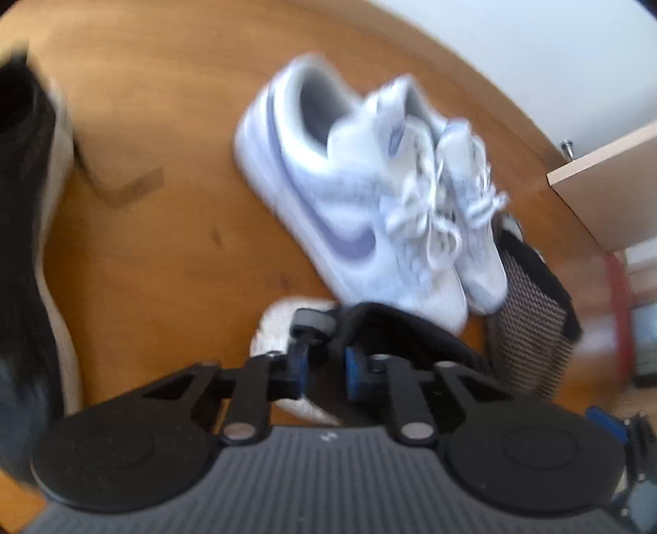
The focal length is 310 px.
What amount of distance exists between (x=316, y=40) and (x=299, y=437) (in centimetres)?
41.2

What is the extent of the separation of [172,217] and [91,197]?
6.2 centimetres

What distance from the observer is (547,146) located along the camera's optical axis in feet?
2.027

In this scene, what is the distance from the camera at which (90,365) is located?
0.132 metres

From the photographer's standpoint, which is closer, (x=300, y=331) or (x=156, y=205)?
(x=300, y=331)

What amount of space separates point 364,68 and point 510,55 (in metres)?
0.323

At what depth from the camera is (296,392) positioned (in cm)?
9.5

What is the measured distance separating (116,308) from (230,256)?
3.25 inches

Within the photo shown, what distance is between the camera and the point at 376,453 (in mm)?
55

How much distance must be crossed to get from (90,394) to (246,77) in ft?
0.935

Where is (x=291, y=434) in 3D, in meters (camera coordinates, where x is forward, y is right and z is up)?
(0.061, -0.010, -0.035)

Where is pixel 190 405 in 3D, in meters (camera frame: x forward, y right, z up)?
(0.068, -0.038, -0.033)

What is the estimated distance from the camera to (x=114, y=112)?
0.168m

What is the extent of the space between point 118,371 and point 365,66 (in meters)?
0.415

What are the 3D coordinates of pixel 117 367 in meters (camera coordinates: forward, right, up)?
(0.141, -0.128, -0.054)

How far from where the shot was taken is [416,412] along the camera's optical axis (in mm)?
70

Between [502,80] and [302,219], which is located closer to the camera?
[302,219]

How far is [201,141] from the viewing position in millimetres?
200

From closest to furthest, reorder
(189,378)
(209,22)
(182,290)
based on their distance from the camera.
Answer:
(189,378) → (182,290) → (209,22)

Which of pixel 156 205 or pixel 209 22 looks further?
pixel 209 22

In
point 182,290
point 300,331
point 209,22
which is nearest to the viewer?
point 300,331

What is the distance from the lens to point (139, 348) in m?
0.151

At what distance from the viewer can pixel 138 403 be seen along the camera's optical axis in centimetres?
6.3
